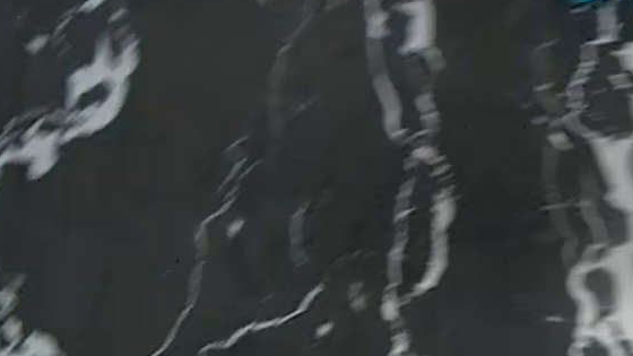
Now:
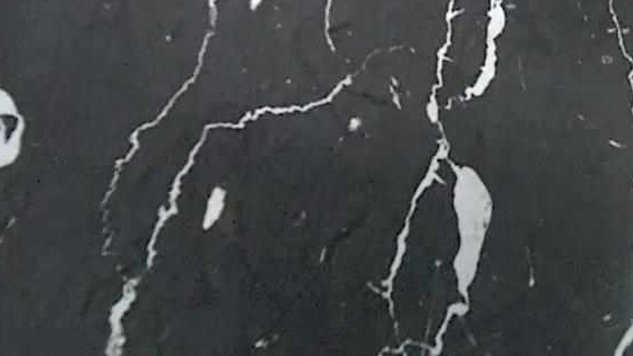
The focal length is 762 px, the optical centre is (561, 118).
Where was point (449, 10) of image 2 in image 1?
[400, 210]
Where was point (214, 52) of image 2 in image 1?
[204, 280]
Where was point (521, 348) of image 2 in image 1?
out of view
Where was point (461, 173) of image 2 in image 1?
out of view
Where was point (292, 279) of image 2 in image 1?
out of view
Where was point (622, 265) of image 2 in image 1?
out of view
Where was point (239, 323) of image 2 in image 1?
out of view
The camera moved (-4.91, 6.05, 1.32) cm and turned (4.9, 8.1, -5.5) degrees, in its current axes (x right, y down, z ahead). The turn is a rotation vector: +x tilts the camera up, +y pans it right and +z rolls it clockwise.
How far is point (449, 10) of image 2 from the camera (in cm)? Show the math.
Match in image 1: (400, 210)
Lens distortion: small, but non-square pixels can throw off triangulation
Depth by eye ≈ 18.7 cm
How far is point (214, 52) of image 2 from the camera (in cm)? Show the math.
Match in image 1: (204, 280)
Lens distortion: small, but non-square pixels can throw off triangulation
Depth by eye ≈ 17.1 cm
